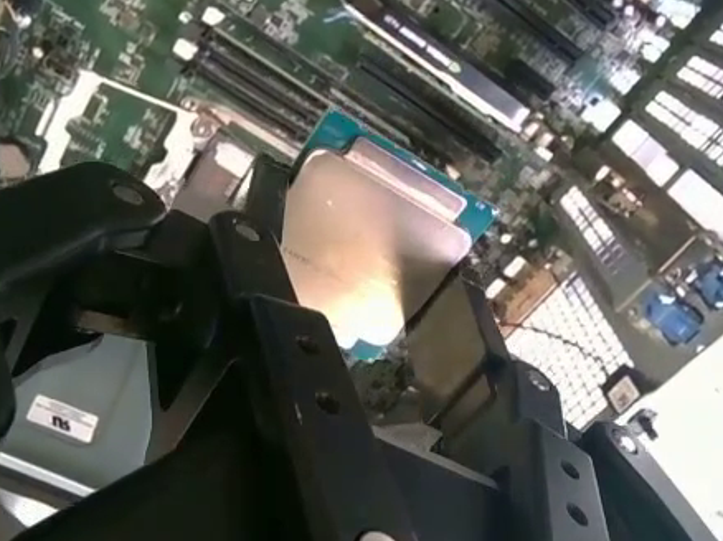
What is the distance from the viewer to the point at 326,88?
1.079 feet

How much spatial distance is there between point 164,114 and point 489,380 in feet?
0.866

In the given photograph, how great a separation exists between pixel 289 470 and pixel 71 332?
0.047 meters

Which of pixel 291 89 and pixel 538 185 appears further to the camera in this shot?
pixel 538 185

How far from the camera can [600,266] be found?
11.77 inches

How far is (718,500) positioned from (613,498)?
1.750 ft

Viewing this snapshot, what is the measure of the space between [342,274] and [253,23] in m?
0.211

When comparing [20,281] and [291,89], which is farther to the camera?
[291,89]

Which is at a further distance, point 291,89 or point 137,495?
point 291,89

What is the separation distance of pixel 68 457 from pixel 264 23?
0.722ft

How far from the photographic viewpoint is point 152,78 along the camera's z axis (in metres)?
0.324

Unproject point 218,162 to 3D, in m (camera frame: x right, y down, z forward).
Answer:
(-0.076, -0.058, 0.345)

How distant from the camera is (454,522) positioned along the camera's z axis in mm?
81

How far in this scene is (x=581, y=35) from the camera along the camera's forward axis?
0.321 m

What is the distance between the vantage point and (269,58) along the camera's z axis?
32.1 cm

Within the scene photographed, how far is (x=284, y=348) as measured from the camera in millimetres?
83

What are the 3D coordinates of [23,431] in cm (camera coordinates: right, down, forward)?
(-14.6, 7.0, 27.7)

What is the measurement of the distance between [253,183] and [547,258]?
261 mm

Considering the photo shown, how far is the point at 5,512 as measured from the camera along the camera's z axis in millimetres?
61

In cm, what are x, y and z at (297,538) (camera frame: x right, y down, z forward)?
(-0.6, 2.6, 6.4)

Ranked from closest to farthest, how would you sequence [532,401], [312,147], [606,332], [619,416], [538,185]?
[532,401], [312,147], [619,416], [606,332], [538,185]

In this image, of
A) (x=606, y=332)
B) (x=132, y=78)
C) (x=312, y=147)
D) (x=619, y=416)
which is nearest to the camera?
(x=312, y=147)

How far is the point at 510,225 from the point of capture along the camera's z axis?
1.228 feet
